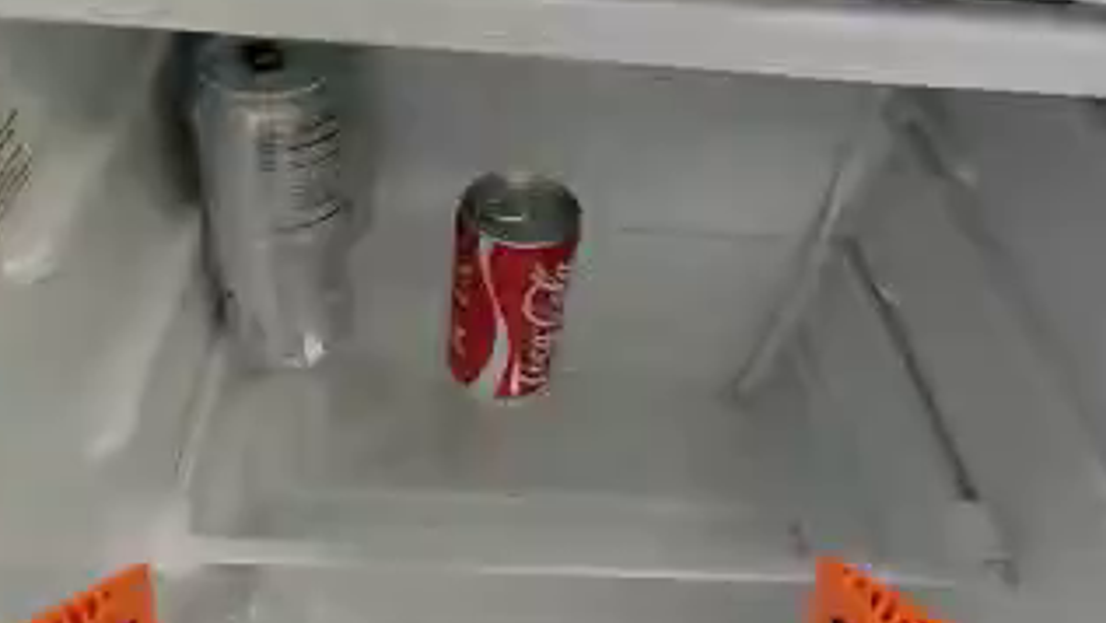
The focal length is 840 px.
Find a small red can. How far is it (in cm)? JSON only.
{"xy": [516, 229], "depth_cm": 36.4}
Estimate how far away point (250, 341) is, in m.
0.421
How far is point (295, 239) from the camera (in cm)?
37.0
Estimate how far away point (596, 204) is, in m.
0.543
